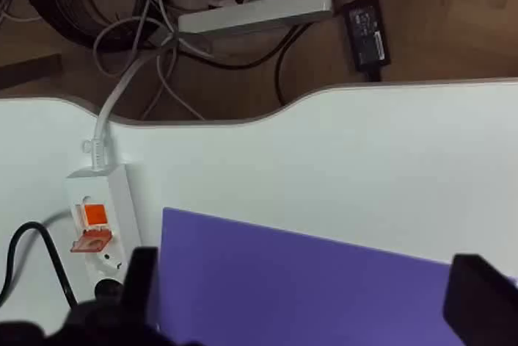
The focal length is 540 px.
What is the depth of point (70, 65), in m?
1.380
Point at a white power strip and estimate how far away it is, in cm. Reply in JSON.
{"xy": [269, 13], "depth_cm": 112.8}
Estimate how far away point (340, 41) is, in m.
1.168
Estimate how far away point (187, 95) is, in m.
1.306
